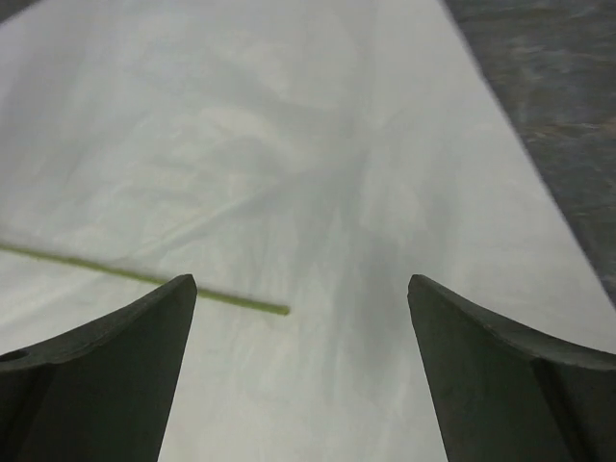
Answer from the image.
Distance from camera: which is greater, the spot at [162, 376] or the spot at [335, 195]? The spot at [335, 195]
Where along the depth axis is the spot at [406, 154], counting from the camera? 271 millimeters
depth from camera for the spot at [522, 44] 267 millimeters
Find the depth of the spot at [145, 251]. 301 millimeters
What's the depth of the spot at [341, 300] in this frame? 269 millimeters
